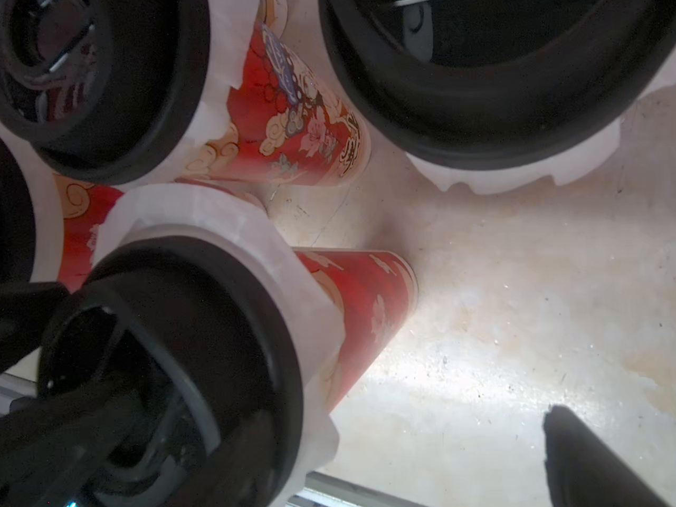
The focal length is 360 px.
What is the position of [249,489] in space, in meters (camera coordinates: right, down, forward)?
(-0.020, 0.054, 0.095)

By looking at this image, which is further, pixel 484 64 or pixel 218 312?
pixel 218 312

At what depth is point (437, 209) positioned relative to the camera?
0.828ft

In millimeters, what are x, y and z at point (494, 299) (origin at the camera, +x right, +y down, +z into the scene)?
(112, 30, 236)

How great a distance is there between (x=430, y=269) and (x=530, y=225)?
0.08m

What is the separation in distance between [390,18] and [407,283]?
0.19 m

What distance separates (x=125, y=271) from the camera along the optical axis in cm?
12.1

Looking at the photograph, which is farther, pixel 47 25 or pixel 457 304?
pixel 457 304

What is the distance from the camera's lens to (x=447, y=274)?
0.25 metres

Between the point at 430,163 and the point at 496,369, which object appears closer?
the point at 430,163

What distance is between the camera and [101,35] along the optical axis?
112 millimetres

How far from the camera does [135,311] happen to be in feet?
0.33

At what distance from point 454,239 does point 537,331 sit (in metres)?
0.08

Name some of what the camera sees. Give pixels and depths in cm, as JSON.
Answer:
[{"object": "leak-proof paper", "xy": [525, 176], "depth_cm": 8.5}]

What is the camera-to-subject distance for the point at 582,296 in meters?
0.21

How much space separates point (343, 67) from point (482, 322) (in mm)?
203

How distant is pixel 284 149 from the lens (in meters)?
0.18

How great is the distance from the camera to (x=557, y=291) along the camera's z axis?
0.22 metres
